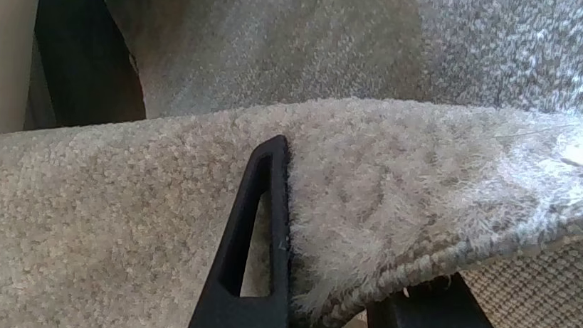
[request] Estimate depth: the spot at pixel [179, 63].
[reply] ~19.9 in
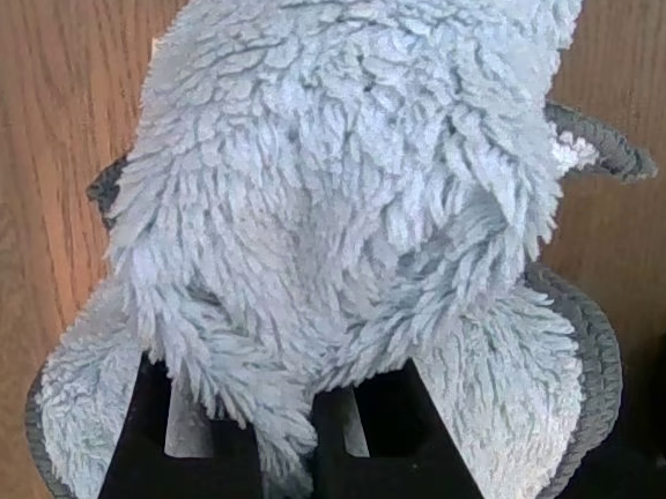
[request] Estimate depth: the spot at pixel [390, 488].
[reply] ~3.4 in
